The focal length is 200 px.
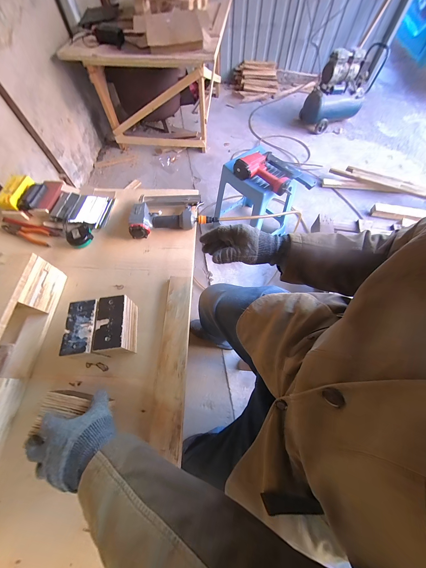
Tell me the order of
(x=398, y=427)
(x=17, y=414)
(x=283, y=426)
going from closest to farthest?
(x=398, y=427) < (x=283, y=426) < (x=17, y=414)

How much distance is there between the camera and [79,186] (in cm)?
147.1

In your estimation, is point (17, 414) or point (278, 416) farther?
point (17, 414)

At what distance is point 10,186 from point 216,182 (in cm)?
123.4

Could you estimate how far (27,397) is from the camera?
0.45m

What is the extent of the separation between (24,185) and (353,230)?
1.53m

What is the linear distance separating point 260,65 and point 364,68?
85.0cm

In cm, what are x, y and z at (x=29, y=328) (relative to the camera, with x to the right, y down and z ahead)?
(-46.2, 11.2, 50.6)

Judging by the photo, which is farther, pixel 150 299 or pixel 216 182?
pixel 216 182

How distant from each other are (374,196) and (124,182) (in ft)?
6.39

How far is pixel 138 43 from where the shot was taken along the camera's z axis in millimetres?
1114

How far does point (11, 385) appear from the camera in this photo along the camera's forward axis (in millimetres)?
425

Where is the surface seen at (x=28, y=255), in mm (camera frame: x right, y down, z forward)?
(-439, -67, 478)

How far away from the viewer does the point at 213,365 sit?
3.405ft

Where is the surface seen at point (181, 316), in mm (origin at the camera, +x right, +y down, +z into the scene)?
(-81, 82, 515)

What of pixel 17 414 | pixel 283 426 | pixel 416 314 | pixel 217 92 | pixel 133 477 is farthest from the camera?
pixel 217 92

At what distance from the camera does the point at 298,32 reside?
1536mm

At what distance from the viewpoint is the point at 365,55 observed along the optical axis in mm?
1483

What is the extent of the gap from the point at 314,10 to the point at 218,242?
6.739 feet

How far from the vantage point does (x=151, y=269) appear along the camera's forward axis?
603 mm

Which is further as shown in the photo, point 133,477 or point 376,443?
point 133,477

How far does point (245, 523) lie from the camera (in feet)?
0.73

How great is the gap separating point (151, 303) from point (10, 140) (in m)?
1.24
